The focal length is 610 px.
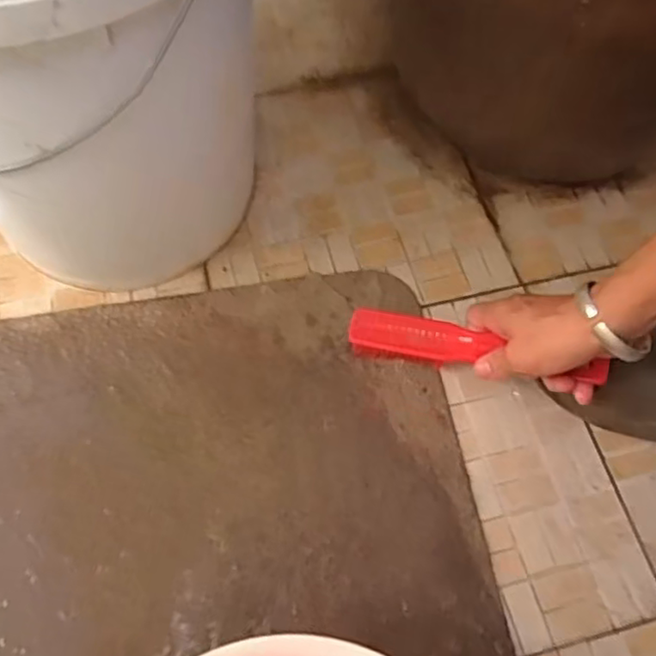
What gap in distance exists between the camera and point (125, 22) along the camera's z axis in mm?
304

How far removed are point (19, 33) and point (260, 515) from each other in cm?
37.7

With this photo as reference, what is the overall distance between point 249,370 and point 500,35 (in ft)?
1.069

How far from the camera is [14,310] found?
55.4 cm

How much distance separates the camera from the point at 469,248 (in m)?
0.608

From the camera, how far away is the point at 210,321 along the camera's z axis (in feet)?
1.839

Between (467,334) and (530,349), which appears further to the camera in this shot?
(467,334)

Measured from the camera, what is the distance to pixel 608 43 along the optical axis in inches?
14.73

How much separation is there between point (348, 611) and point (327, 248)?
1.061 feet

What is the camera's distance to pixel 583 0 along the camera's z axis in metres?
0.356

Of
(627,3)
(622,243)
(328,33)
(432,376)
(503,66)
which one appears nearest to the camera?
(627,3)

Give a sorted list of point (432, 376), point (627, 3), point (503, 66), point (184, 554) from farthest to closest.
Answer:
point (432, 376), point (184, 554), point (503, 66), point (627, 3)

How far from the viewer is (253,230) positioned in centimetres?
61.2

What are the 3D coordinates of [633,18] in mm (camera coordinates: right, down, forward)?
(174, -177, 353)

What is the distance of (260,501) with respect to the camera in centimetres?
50.3

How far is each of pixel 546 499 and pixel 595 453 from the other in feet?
0.205

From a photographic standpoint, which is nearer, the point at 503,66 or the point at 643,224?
the point at 503,66

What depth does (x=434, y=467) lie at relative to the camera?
0.522m

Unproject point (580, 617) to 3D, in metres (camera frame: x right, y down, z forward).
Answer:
(0.191, 0.219, 0.481)

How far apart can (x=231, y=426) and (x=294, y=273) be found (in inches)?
6.29

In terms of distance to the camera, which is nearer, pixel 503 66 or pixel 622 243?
pixel 503 66

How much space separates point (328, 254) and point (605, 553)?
1.136ft

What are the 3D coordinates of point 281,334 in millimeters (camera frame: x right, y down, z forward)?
(-43, 5, 558)
